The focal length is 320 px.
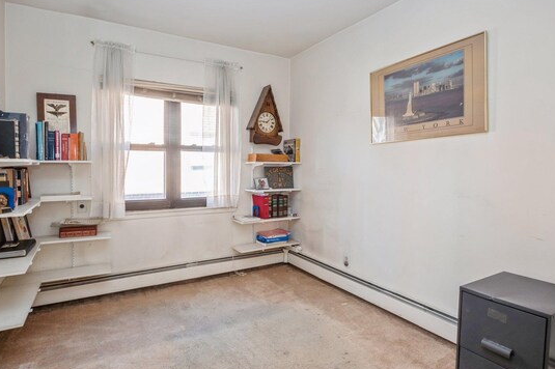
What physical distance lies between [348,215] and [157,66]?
2538 mm

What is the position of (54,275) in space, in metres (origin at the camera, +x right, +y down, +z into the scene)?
(-2.03, 0.83, 2.86)

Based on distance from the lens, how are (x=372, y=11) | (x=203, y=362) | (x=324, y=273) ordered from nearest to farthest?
(x=203, y=362), (x=372, y=11), (x=324, y=273)

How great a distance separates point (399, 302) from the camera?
2.80 metres

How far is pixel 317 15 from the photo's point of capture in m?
3.10

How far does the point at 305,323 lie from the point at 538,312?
1651 millimetres

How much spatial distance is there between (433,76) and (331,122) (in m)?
1.23

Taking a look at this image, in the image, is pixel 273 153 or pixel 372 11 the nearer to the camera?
pixel 372 11

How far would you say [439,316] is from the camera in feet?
8.16

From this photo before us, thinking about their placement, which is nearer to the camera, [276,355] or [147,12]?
[276,355]

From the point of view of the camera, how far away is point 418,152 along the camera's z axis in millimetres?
2688

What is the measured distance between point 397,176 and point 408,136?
354 mm

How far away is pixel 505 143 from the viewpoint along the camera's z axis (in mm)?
2136

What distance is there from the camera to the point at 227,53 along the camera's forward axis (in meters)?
3.85

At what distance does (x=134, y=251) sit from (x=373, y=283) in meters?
2.46

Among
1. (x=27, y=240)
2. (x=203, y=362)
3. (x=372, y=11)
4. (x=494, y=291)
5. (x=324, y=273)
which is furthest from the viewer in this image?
(x=324, y=273)

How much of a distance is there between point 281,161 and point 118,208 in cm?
190

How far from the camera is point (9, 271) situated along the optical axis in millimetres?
1987

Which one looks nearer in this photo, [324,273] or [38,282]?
[38,282]

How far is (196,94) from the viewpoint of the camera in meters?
3.67

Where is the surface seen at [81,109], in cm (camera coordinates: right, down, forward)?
(-186, -71, 306)

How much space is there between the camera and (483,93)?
221 centimetres

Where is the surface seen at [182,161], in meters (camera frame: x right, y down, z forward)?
(-1.07, -0.26, 3.62)
